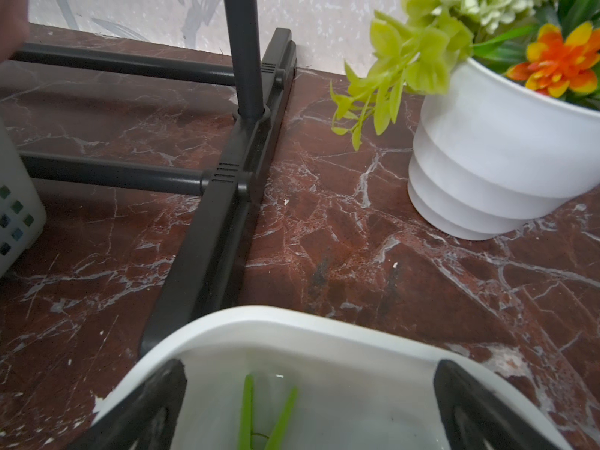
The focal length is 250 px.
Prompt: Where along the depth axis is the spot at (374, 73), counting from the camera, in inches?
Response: Approx. 5.1 in.

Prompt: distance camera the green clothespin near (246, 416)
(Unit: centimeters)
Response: Approx. 12.7 cm.

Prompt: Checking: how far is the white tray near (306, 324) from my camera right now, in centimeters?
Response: Approx. 10.2 cm.

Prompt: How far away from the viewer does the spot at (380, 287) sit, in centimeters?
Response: Approx. 18.3 cm.

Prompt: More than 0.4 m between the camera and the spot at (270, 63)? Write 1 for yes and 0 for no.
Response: 0

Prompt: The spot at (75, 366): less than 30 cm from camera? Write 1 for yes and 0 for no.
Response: 1

